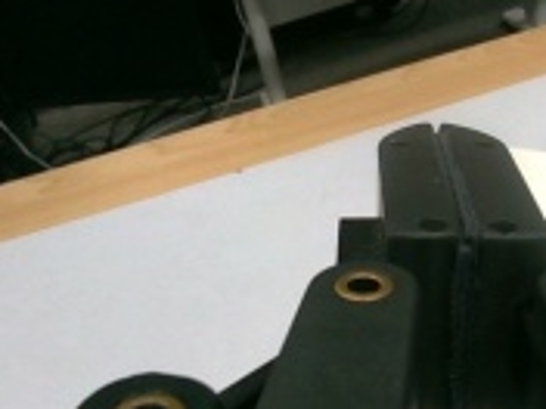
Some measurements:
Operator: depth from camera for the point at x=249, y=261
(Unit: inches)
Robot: roughly 12 in
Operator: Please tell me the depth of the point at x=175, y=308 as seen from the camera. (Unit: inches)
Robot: roughly 12 in
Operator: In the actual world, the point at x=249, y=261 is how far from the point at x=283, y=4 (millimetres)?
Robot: roughly 1525 mm
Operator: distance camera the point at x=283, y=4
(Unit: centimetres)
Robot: roughly 174 cm
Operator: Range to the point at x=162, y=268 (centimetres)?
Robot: roughly 33 cm
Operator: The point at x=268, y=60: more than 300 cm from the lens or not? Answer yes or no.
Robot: no
